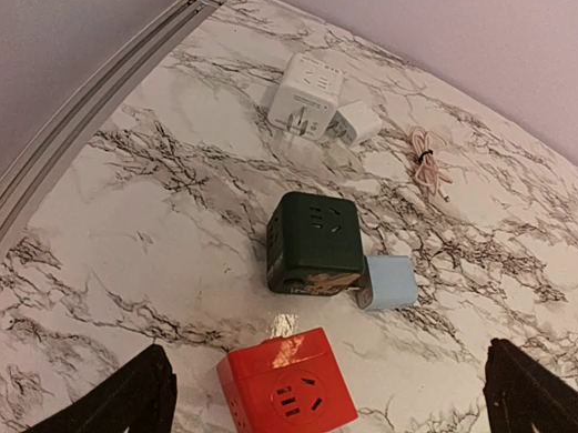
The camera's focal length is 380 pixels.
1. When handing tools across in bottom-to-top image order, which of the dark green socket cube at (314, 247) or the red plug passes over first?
the red plug
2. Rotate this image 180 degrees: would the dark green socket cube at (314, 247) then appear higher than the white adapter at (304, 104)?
yes
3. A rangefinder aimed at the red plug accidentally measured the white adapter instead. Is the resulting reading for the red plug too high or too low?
too high
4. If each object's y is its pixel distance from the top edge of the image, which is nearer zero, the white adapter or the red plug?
the white adapter
